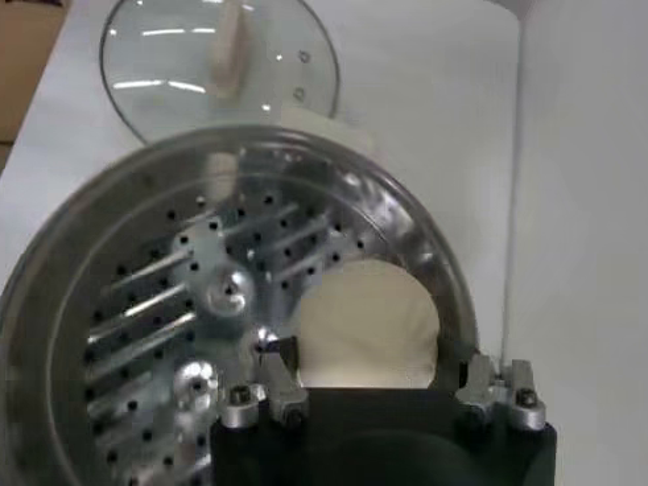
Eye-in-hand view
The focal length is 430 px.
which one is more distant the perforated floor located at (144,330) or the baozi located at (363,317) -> the perforated floor
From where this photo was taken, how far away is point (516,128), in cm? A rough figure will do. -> 60 centimeters
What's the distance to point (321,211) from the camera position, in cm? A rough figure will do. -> 35 centimeters
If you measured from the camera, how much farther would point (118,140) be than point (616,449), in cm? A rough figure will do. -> 14 centimeters
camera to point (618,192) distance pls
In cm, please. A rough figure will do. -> 42 centimeters
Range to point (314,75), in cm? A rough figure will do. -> 55 centimeters
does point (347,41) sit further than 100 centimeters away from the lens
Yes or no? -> no
